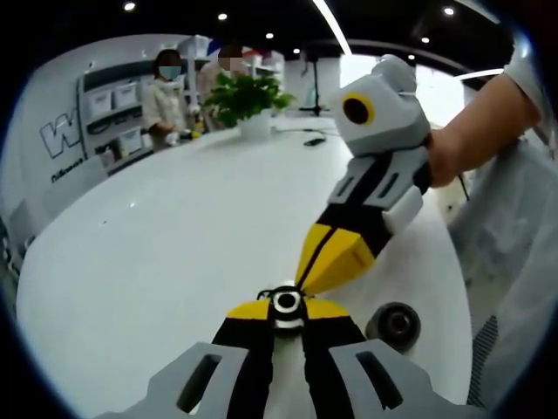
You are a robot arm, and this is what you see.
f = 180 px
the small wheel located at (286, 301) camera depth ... 0.126m
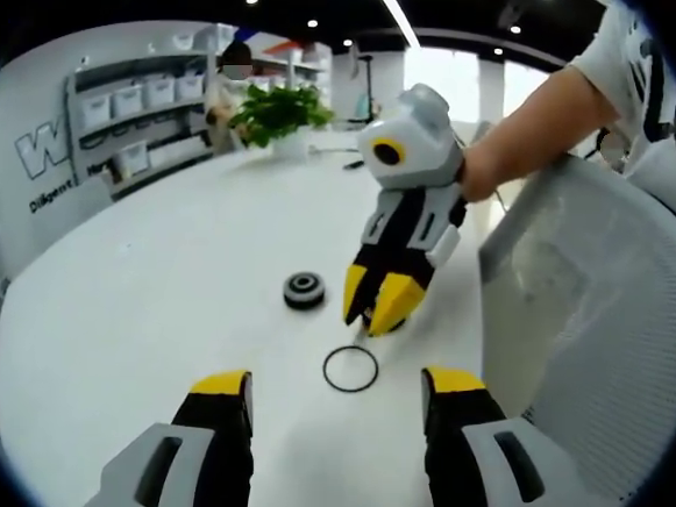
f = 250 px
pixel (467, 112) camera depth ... 3.777m
